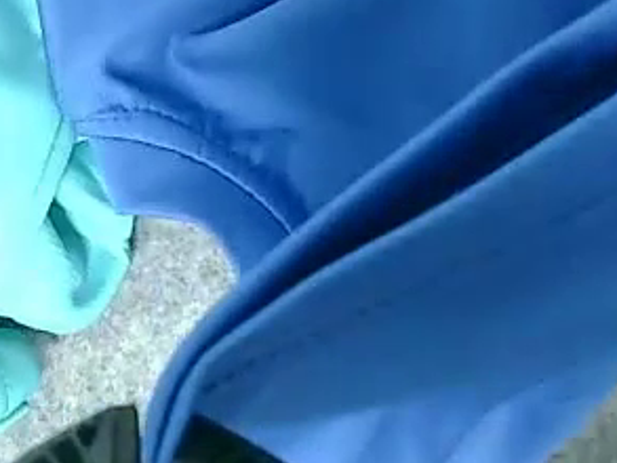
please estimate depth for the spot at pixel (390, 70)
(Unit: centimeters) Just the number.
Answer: 20.8
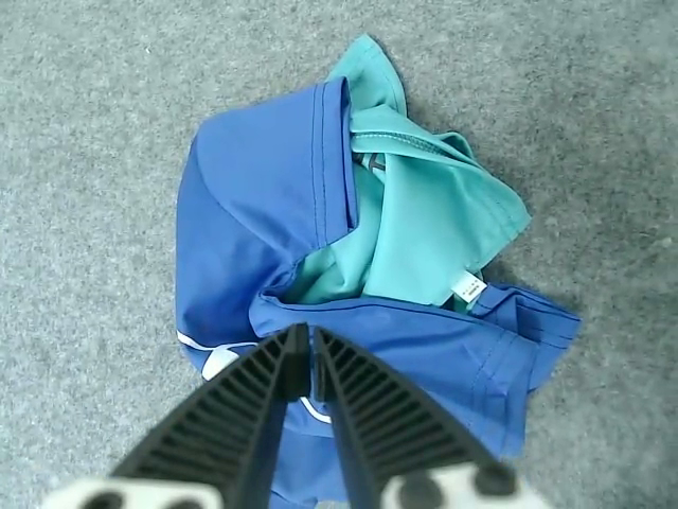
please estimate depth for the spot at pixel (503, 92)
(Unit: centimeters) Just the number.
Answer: 29.3
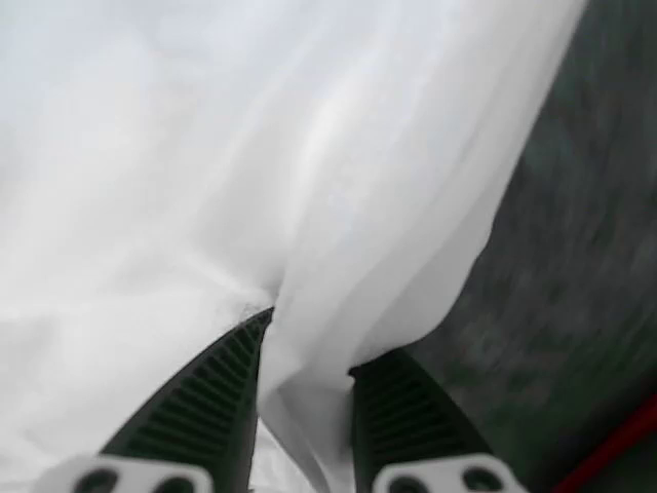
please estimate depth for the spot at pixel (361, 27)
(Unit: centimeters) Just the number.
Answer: 10.4
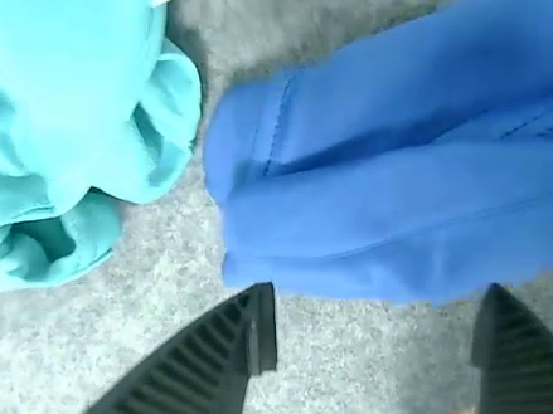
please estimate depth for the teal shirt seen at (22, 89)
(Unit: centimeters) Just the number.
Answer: 17.2
